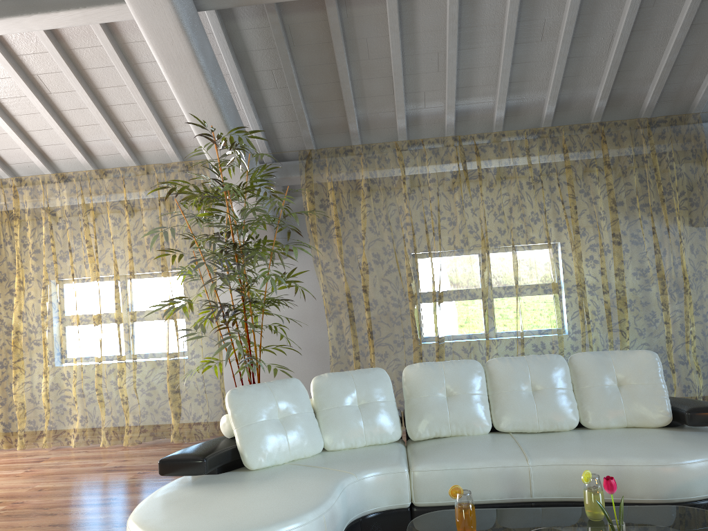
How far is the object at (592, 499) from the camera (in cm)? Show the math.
Endpoints: (588, 470), (592, 520)
True size: about 19.3 cm
Size in pixels = sqrt((592 - 588)^2 + (520 - 470)^2) = 50 px
Focal length: about 610 px
Depth = focal length * true size / size in pixels = 610 * 19.3 / 50 = 235.5 cm
